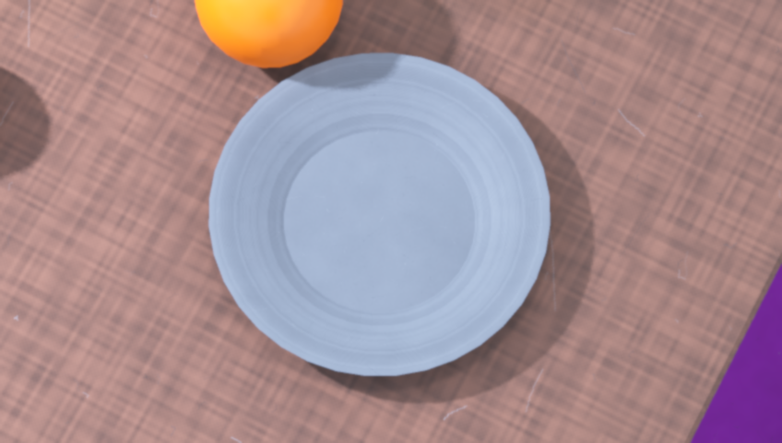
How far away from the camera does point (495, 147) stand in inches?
59.68

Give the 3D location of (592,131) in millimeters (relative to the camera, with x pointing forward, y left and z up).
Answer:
(1533, -105, 47)

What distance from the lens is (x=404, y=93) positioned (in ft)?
5.007

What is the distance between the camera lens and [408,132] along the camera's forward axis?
5.012 feet

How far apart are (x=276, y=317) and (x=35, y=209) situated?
141 mm

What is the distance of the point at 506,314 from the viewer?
1.481 meters

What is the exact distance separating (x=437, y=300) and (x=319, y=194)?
0.084m

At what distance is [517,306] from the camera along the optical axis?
1.482 metres

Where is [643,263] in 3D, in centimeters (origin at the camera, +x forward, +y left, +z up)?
(151.0, -12.9, -2.2)

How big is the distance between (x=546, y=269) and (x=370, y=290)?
0.299 ft

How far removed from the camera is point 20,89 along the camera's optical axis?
5.050 ft

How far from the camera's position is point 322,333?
1484mm

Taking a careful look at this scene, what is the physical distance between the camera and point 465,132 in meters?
1.521

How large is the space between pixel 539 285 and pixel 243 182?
16.0cm
